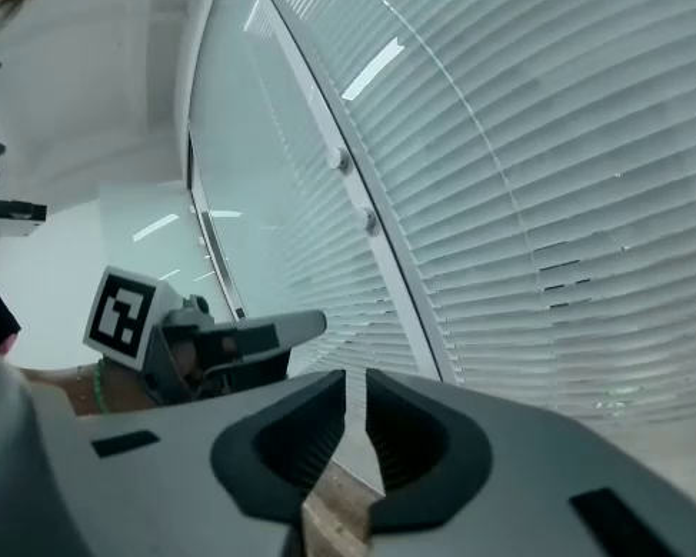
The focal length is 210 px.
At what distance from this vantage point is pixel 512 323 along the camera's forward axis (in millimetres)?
225

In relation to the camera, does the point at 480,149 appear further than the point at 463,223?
No

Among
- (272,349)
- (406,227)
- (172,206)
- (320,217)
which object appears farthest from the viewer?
(172,206)

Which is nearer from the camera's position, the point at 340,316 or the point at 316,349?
the point at 340,316

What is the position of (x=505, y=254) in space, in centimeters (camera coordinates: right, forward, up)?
(17.7, 21.0, 2.5)

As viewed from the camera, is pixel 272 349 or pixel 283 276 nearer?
pixel 272 349

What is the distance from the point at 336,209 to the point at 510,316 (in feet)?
1.073

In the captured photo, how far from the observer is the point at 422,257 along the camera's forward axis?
0.963 feet

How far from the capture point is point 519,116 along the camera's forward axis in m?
0.145

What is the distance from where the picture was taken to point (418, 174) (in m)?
0.253

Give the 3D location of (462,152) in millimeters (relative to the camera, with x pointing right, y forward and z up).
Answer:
(129, 203, 142)

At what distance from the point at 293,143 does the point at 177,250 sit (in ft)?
7.017

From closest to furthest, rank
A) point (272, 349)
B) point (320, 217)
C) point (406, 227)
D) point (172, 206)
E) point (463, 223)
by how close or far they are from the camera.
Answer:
point (272, 349) < point (463, 223) < point (406, 227) < point (320, 217) < point (172, 206)

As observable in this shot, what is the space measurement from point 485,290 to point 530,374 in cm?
13.4

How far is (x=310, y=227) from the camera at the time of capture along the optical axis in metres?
0.471

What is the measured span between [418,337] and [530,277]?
17.8cm

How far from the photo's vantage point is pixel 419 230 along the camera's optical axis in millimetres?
281

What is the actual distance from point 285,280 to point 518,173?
24.69 inches

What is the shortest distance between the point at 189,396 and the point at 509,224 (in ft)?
1.066

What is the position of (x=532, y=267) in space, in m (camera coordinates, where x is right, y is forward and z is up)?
(0.200, 0.191, 0.010)

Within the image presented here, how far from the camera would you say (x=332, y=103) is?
0.289 metres

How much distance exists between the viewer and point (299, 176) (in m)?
0.438

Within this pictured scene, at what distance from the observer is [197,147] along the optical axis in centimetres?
105.6
